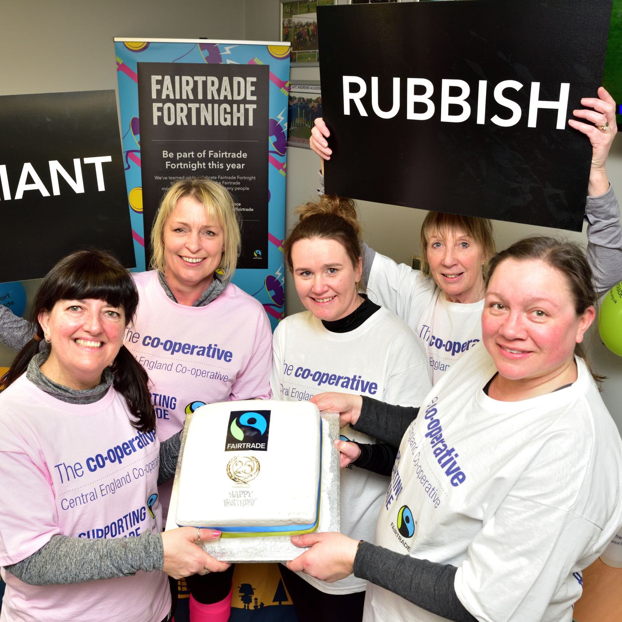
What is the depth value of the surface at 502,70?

1.49 m.

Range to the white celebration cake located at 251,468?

1.39 m.

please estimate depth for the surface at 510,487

1.23 m.

